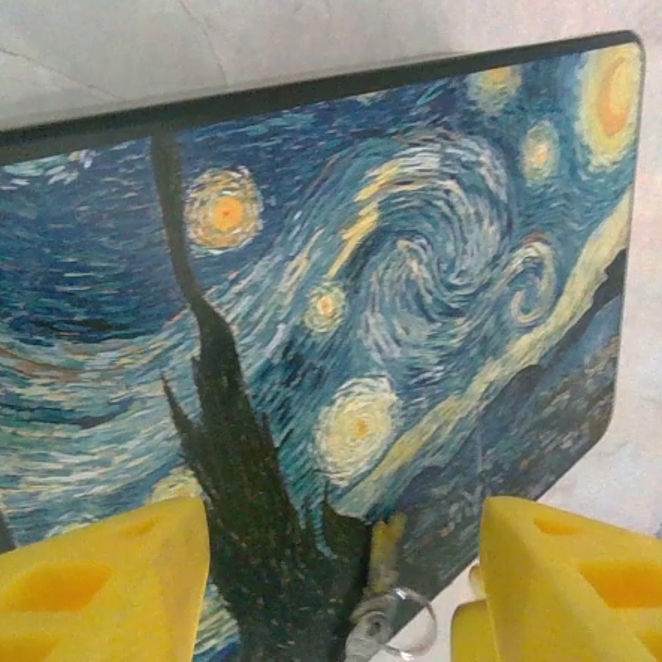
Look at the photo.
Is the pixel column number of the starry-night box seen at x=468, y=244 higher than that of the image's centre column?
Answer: yes
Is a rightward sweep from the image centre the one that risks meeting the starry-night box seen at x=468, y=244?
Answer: yes
